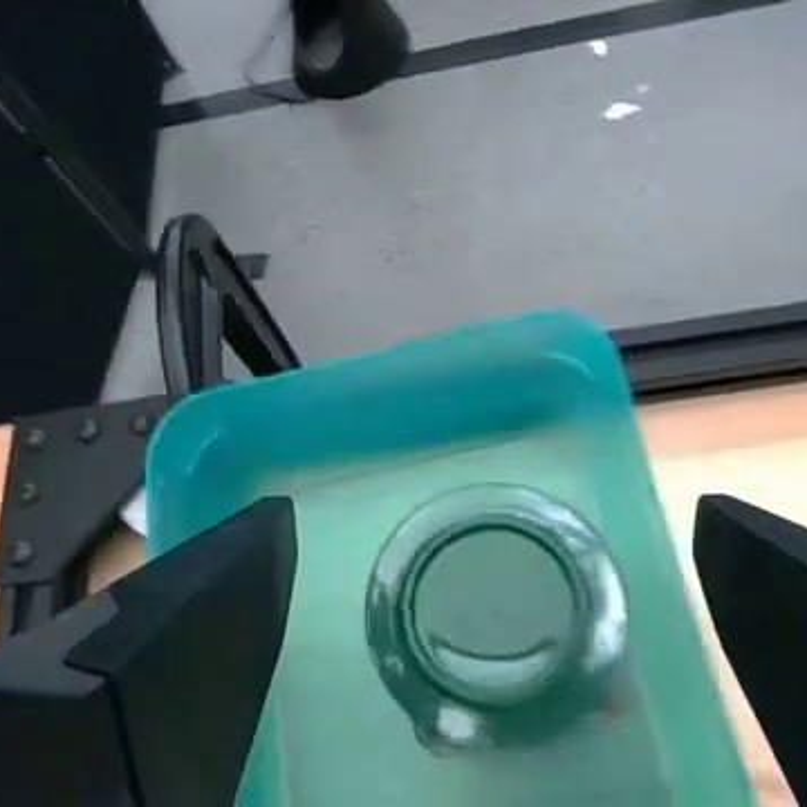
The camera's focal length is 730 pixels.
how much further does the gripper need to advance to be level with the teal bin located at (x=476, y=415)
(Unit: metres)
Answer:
0.104 metres
